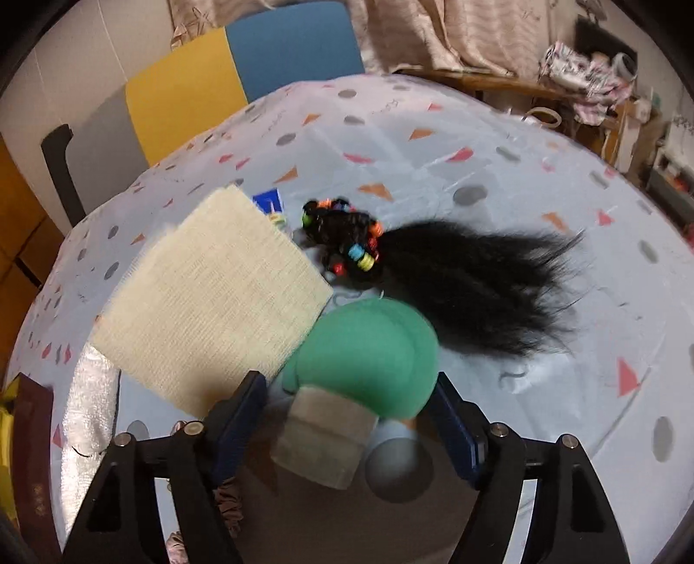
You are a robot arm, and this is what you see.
> What's the depth to pixel 471,427? A rough figure will do. Reply in plain English.
I'd say 3 inches.
> What's the distance to pixel 372,293 from the camera position? A rough figure will do. Reply in plain English.
Its depth is about 6 inches.
> If I'm looking through this camera, how far away is pixel 356,393? A rough figure will do. Reply in plain English.
Somewhere near 4 inches.
